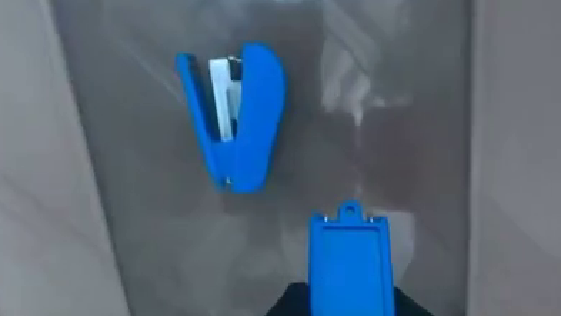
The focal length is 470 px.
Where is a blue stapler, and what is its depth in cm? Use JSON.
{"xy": [234, 127], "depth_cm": 12.4}
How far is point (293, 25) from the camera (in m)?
0.14
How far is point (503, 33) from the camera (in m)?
0.14
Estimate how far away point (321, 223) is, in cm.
9.7
